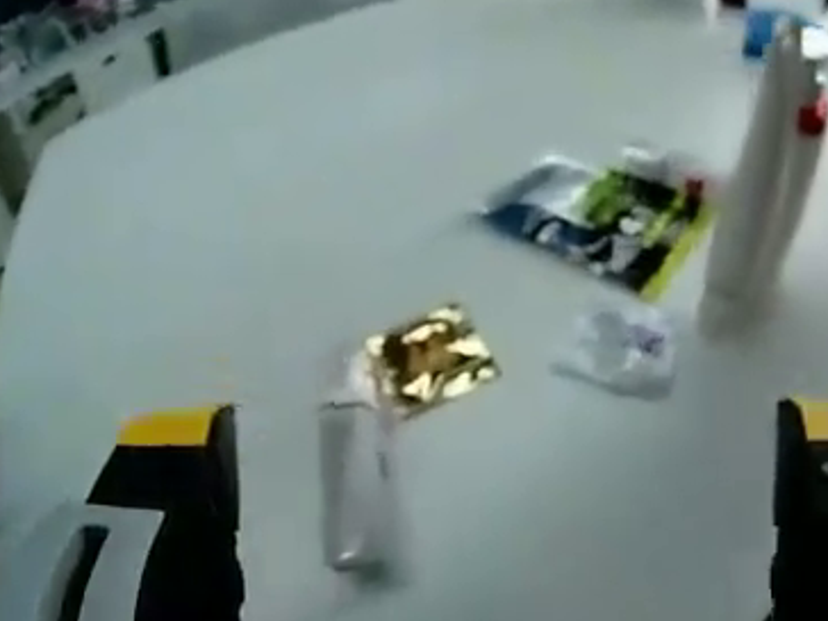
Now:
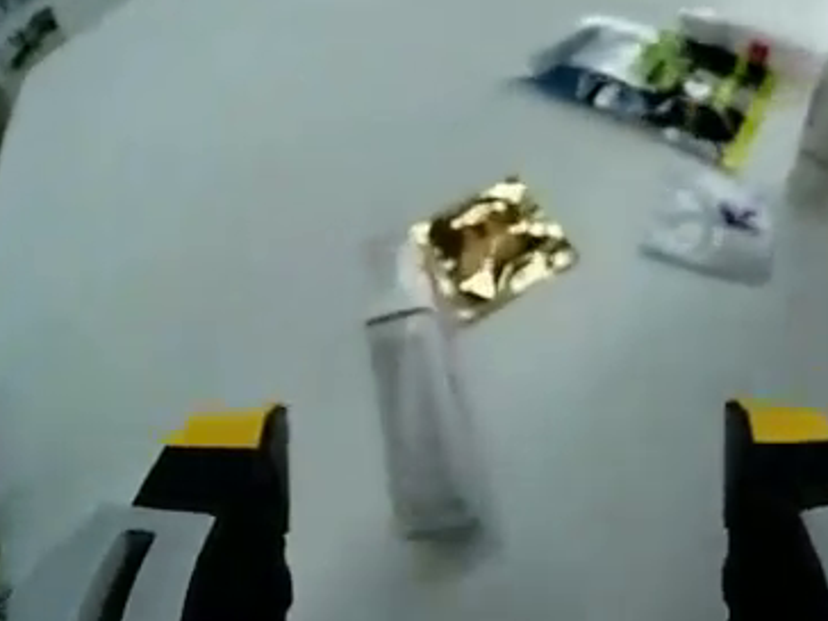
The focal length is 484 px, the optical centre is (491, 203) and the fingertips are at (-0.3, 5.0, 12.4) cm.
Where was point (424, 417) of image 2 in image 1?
[356, 483]
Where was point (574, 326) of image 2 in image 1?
[490, 428]
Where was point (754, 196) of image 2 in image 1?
[664, 324]
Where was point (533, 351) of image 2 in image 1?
[452, 444]
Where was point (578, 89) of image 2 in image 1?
[525, 226]
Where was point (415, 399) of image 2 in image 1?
[350, 469]
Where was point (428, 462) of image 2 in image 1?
[357, 518]
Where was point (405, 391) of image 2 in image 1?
[344, 463]
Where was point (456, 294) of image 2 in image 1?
[396, 395]
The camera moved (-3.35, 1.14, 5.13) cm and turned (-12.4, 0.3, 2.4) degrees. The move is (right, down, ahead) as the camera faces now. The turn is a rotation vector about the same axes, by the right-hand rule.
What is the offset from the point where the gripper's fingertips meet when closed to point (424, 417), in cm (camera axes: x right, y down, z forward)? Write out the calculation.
Same point in image 1: (356, 483)
Lens distortion: too large to triangulate
Estimated depth ≈ 14.7 cm
Right of the camera ≈ -2.2 cm
Down from the camera ≈ 7.0 cm
From the fingertips = (right, down, depth) - fingertips = (-2.2, 7.0, 14.7) - (-0.3, 5.0, 12.4) = (-1.9, 2.0, 2.3) cm
Between the fingers? no
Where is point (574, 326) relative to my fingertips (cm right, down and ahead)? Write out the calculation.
Same point in image 1: (490, 428)
Lens distortion: noticeable, but triangulation still works here
With the camera's turn undone = (490, 428) rotated by (12.4, -0.3, -2.4) degrees = (494, 311)
Parallax in x = 494 - 574 = -80 px
Pixels from centre = 494 - 491 = 3 px
Depth = (focal length × move right - pixels from centre × move ahead) / parallax = (484 × (-3.35) - 3 × 5.13) / (-80) = (-1621.4 - 15.39) / (-80) = -1636.79 / (-80) = 20.5 cm
Right of the camera ≈ 3.6 cm
Down from the camera ≈ 5.4 cm
From the fingertips = (right, down, depth) - fingertips = (3.6, 5.4, 20.5) - (-0.3, 5.0, 12.4) = (3.9, 0.4, 8.1) cm
Between the fingers? no
